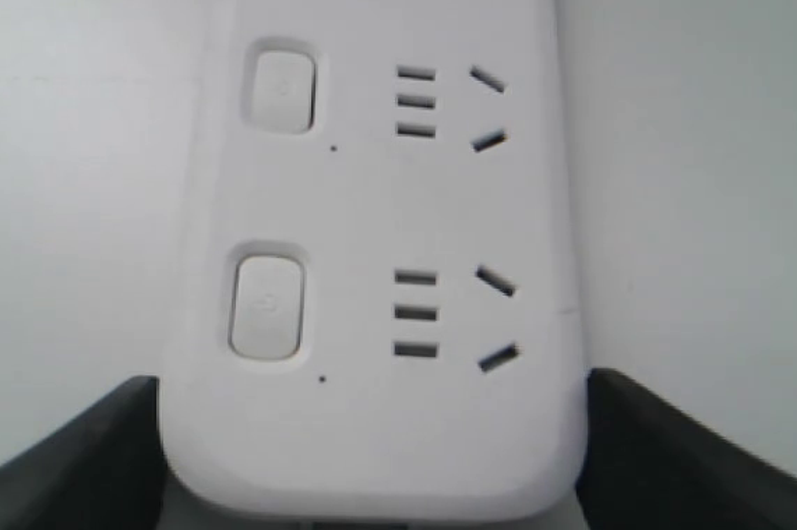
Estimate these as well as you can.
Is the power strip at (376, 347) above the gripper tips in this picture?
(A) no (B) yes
B
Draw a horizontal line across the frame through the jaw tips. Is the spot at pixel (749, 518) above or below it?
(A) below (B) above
A
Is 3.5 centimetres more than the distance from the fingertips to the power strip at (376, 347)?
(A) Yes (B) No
A
